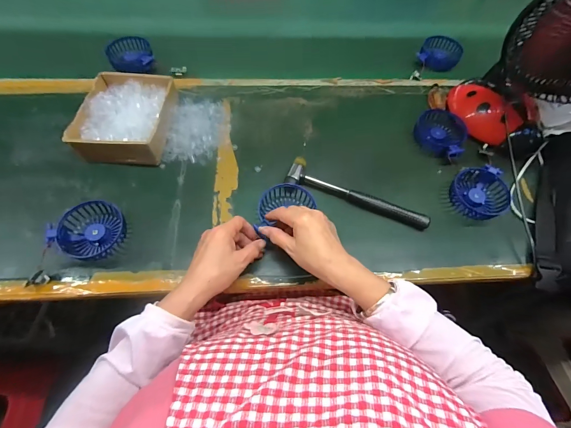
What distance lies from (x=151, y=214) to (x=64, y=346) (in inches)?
30.46

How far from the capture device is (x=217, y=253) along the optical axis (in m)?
0.370

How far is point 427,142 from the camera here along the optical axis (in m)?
0.559

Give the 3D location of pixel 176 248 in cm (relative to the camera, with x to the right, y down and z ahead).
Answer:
(-16.6, 5.3, 46.0)

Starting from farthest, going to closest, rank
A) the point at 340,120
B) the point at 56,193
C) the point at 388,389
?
the point at 340,120 → the point at 56,193 → the point at 388,389

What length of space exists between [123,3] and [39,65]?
31.9cm

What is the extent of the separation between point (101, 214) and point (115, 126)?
0.150 m

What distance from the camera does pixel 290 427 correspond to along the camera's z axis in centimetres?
22.2

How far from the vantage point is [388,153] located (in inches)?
22.76

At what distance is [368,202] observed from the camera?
49.0 centimetres

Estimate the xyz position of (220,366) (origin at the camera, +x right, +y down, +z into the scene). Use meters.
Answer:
(-0.058, 0.135, 0.267)

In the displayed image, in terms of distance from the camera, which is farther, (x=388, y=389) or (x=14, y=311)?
(x=14, y=311)

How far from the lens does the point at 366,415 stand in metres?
0.217

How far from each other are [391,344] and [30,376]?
1051mm

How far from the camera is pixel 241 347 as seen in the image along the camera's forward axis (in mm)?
288

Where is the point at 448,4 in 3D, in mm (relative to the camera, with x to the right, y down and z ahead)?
(514, -661, 948)

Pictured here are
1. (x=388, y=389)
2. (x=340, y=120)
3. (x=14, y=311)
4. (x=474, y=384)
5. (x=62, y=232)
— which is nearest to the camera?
(x=388, y=389)

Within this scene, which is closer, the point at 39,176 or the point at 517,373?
the point at 517,373

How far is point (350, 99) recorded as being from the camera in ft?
1.991

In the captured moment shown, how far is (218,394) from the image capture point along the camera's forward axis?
0.243m

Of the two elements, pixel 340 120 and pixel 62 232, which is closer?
pixel 62 232

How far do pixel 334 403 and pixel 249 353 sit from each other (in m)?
0.087

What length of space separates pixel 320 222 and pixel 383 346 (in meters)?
0.162
